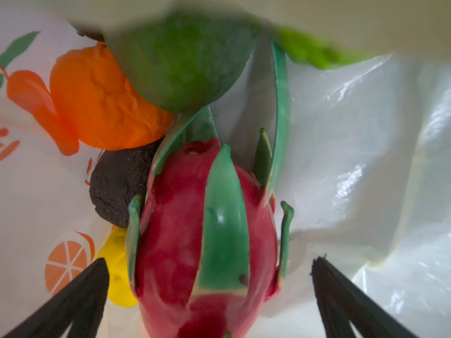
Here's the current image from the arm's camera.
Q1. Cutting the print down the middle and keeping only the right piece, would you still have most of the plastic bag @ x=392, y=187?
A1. Yes

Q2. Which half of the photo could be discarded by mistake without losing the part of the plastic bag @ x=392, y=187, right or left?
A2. Left

